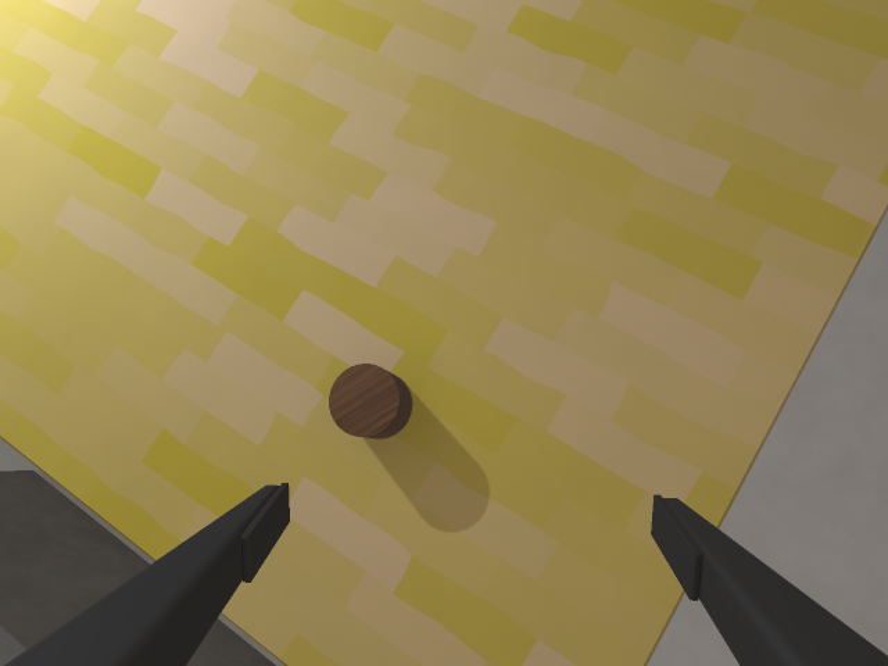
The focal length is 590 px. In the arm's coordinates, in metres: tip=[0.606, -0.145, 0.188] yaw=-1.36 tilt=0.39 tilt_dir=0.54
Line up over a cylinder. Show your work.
Cylinder: at (369, 401)
Where the gripper would land: (517, 480)
Gap right in the image ≈ -0.081 m
Gap up in the image ≈ 0.041 m
Image right, in the arm's axes = (cos(yaw), sin(yaw)) = (cos(-1.36), sin(-1.36)) = (0.209, -0.978)
Image up, in the arm's axes = (-sin(yaw), cos(yaw)) = (0.978, 0.209)
Move = gap right · image right + gap up · image up = -0.081 · (0.209, -0.978) + 0.041 · (0.978, 0.209) = (0.023, 0.088) m
Goal = tip + move = (0.606, -0.145) + (0.023, 0.088) = (0.629, -0.057) m
Length of the move = √(0.023² + 0.088²) = 0.091 m
Already lined up (within 0.02 m)? 0.091 ≥ 0.02, so no
